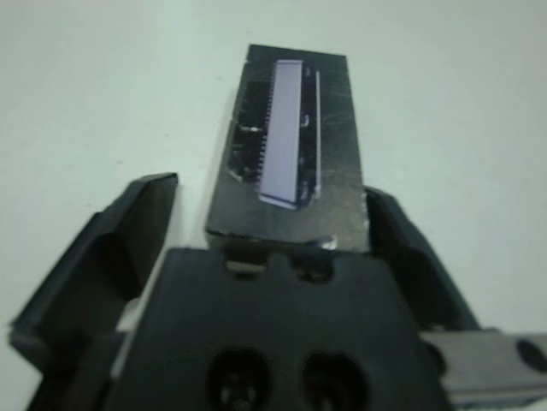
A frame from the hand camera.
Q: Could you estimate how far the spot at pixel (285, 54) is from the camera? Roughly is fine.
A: 131 mm
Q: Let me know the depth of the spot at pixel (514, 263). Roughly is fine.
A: 119 mm
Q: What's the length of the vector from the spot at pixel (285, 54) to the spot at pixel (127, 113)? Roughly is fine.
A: 98 mm
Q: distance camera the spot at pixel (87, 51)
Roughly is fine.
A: 177 mm
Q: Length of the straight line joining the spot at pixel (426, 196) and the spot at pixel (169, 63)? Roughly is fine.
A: 181 mm
